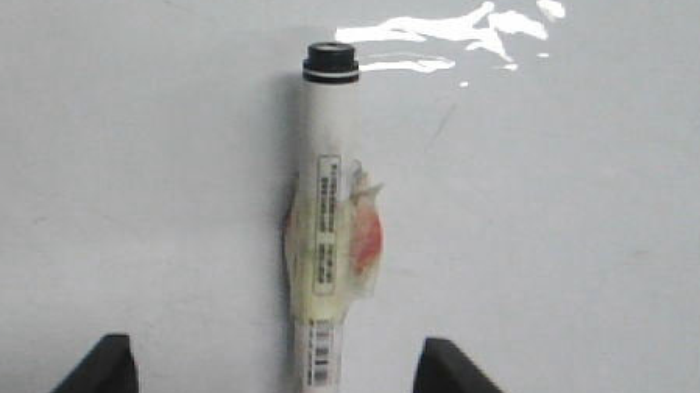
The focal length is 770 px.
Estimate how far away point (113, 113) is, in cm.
23.2
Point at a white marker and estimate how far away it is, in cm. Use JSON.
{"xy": [331, 250], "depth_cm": 22.0}
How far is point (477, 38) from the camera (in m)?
0.229
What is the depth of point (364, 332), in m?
0.255
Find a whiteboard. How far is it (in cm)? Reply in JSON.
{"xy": [44, 31], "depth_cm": 22.5}
